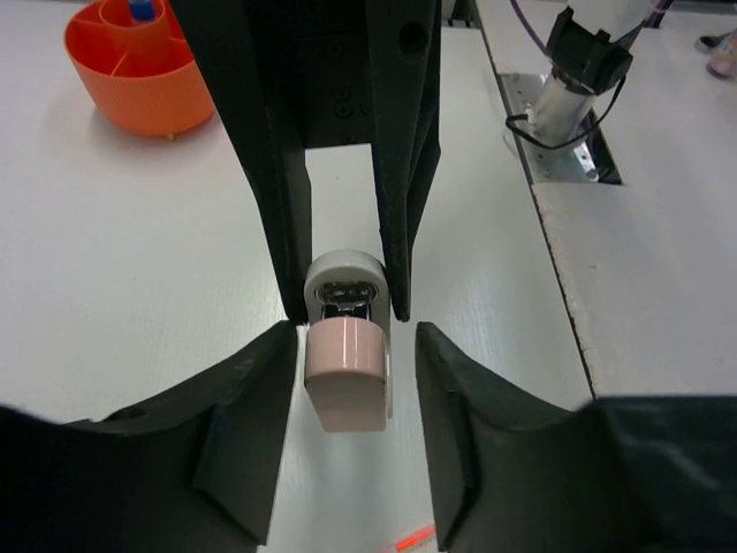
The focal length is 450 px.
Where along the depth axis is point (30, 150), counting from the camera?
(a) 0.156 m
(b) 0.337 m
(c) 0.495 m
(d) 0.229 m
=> c
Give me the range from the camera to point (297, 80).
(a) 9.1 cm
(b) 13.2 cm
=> b
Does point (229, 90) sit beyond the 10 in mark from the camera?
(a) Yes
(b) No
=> b
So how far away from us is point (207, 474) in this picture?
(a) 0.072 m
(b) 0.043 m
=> a
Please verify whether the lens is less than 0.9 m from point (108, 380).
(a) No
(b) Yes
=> b
